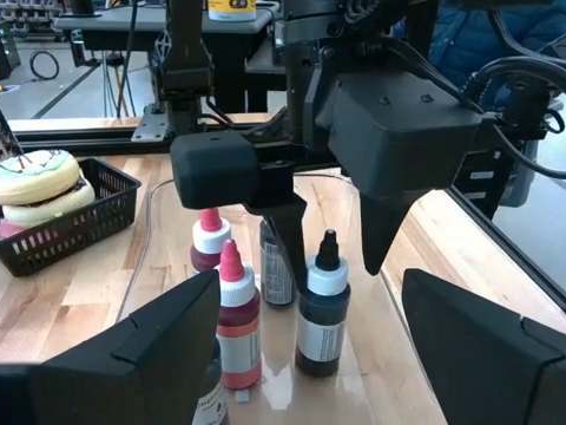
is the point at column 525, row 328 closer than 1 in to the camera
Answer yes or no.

No

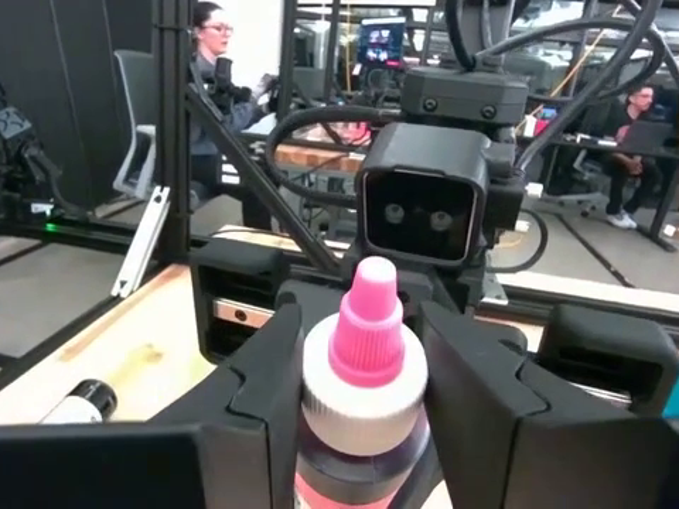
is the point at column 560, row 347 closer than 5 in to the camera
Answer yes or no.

No

